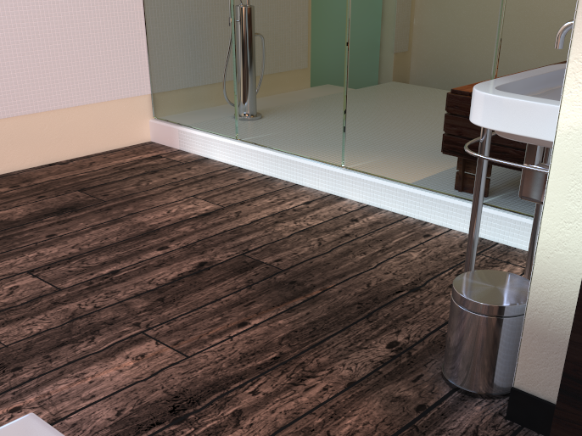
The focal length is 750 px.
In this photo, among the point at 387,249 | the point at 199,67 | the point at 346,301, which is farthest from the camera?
the point at 199,67

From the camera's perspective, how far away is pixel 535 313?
65.8 inches

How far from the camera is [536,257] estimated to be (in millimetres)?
1625

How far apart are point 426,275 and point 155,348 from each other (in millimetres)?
980

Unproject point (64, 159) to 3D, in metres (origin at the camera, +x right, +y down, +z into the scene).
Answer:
(-1.14, -0.29, 3.89)

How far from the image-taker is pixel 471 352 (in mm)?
1861

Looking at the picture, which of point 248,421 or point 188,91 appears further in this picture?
point 188,91

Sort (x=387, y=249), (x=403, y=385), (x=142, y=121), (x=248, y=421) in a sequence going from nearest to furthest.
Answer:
(x=248, y=421) → (x=403, y=385) → (x=387, y=249) → (x=142, y=121)

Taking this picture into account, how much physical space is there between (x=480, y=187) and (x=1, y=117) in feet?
8.10

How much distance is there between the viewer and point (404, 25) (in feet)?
9.59

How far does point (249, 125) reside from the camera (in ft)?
12.1

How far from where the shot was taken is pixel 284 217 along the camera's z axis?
3131 millimetres

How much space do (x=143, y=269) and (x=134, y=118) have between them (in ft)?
5.50

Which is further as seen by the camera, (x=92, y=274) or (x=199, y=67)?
(x=199, y=67)

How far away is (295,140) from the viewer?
3507mm

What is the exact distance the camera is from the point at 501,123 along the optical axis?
1.76 metres

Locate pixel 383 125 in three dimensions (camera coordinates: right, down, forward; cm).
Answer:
(39, -38, 313)

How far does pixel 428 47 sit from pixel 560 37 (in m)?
0.99

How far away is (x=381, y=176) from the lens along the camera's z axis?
3214mm

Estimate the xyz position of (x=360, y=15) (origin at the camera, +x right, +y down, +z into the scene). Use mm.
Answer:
(280, -814, 3057)

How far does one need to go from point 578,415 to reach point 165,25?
318cm

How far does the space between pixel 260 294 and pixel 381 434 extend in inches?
31.7
